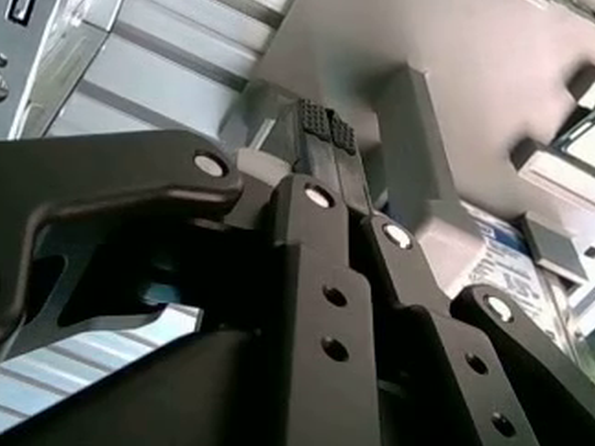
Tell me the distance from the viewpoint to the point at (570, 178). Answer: Approximately 391 millimetres.
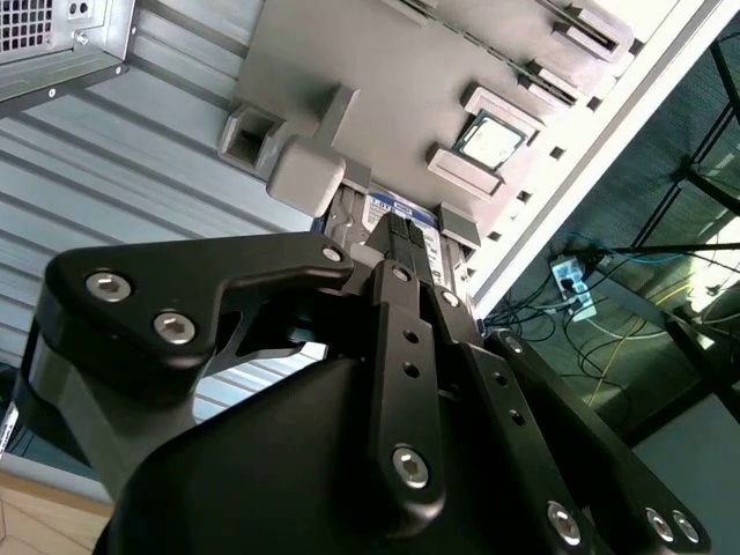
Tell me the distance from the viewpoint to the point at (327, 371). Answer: Approximately 85 millimetres.
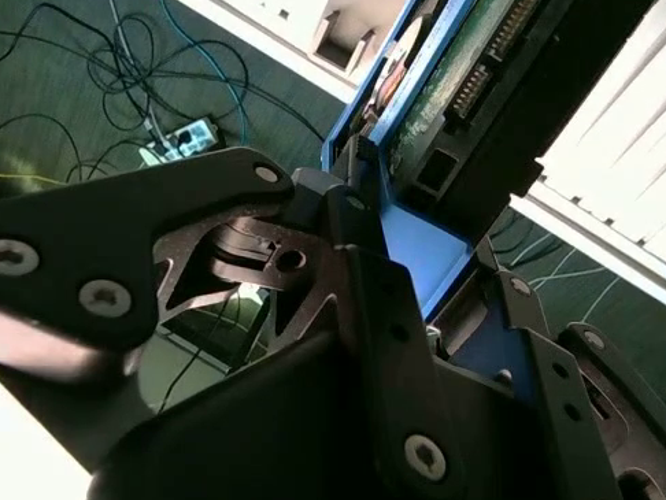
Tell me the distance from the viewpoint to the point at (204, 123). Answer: Approximately 1480 millimetres.
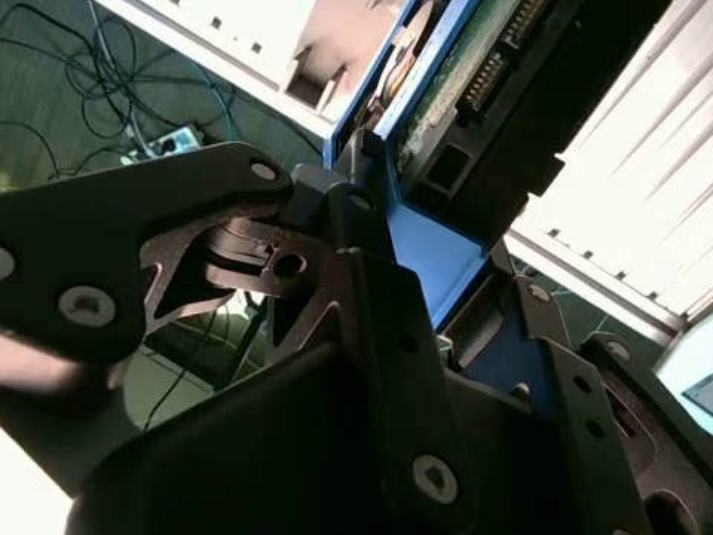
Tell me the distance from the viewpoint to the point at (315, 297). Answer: Approximately 104 millimetres.
